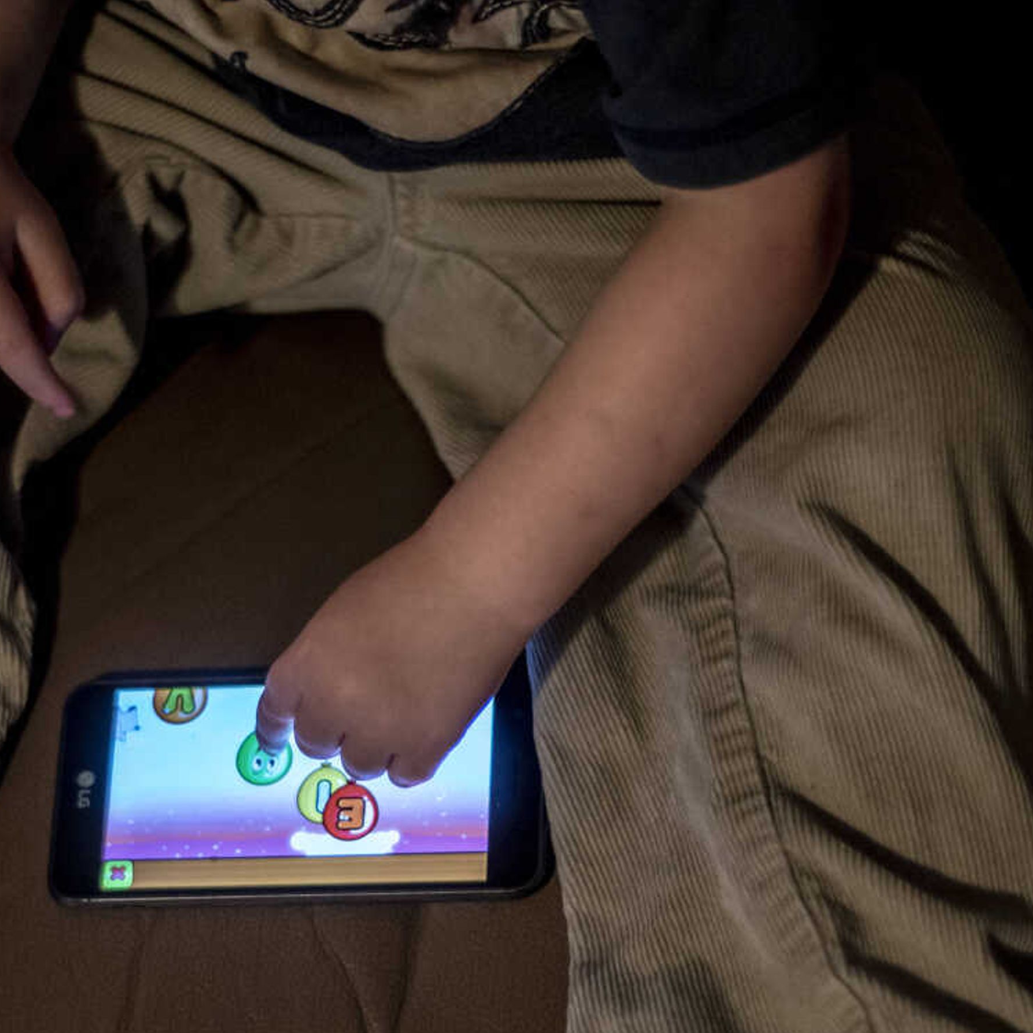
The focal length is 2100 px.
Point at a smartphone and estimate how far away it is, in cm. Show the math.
Position in the image: (279, 807)
Endpoints: (57, 789), (545, 820)
Apparent size = sqrt((545 - 57)**2 + (820 - 789)**2) = 489 px
Actual size ~ 14.7 cm
Depth = focal length * actual size / apparent size = 2100 * 14.7 / 489 = 63.1 cm
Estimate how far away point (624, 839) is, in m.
0.578
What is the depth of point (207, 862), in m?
0.629
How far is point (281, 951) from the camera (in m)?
0.610
